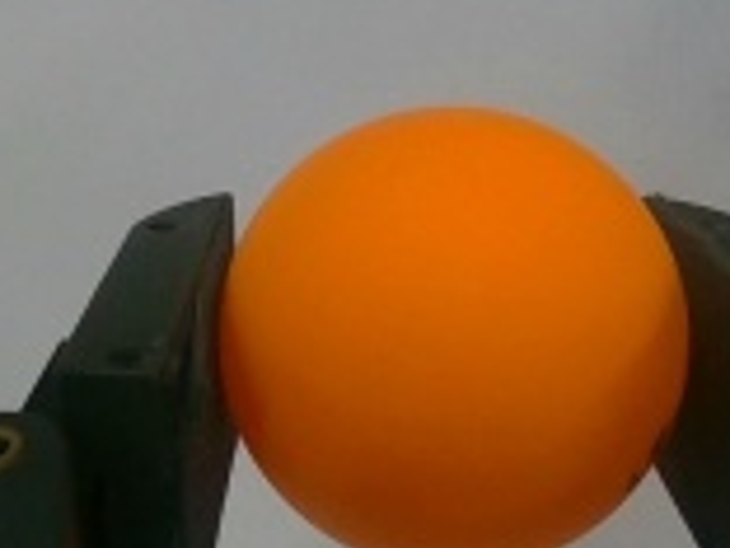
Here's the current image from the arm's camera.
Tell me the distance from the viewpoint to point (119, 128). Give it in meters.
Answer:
Depth: 0.249 m.
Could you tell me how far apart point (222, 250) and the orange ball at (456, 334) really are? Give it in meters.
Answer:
approx 0.030 m
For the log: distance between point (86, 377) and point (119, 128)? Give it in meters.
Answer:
Around 0.185 m.
